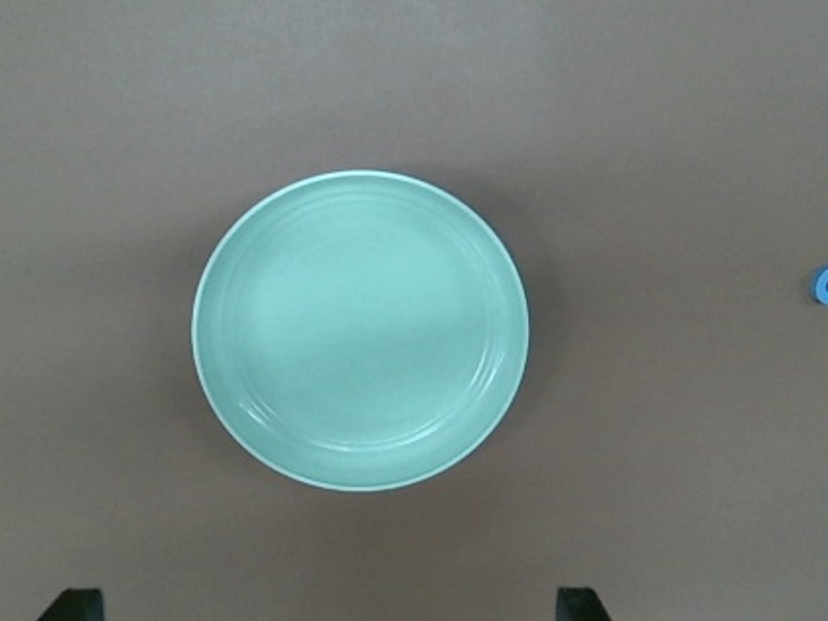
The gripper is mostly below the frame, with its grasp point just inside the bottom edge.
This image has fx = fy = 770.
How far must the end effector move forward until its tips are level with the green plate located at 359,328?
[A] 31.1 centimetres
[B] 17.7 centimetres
A
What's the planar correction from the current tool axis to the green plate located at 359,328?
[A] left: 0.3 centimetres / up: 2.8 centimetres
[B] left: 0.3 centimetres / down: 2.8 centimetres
A
